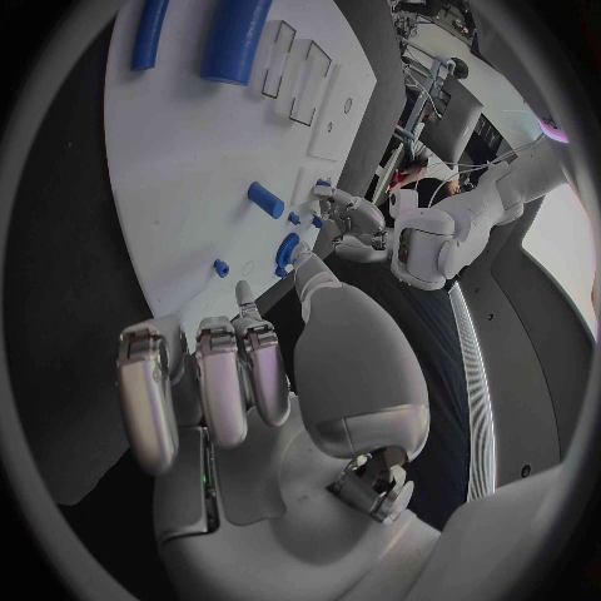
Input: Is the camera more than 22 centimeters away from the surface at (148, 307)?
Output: no
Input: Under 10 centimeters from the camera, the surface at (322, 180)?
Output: no
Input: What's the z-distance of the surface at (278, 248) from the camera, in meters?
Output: 0.300 meters
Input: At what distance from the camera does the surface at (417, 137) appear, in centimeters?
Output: 94.2 centimeters
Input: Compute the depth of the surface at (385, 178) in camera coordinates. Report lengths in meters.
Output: 1.357 meters
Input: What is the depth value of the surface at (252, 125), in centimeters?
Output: 11.7 centimeters
